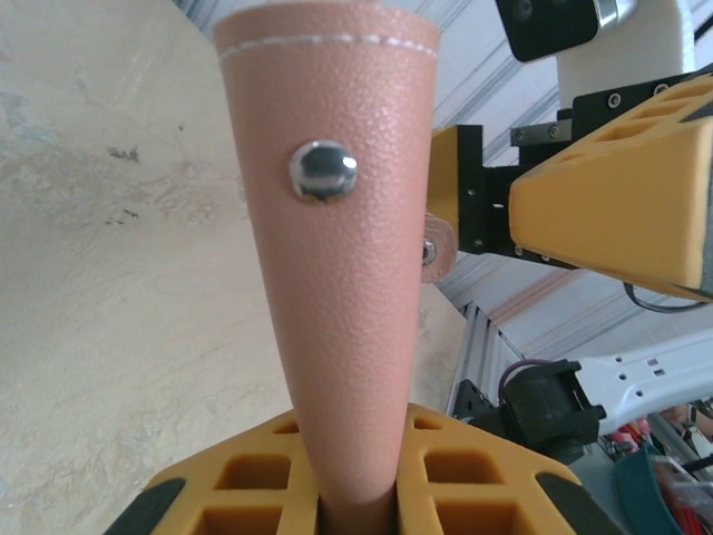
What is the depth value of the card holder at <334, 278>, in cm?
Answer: Approx. 4.7 cm.
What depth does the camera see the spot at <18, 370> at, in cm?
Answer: Approx. 25.1 cm.
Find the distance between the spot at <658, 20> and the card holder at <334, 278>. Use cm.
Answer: Approx. 17.2 cm.
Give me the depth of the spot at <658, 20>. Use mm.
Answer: Approx. 150 mm.
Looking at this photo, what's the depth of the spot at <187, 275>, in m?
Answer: Approx. 0.377 m.
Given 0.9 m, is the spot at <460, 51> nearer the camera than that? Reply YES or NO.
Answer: YES.
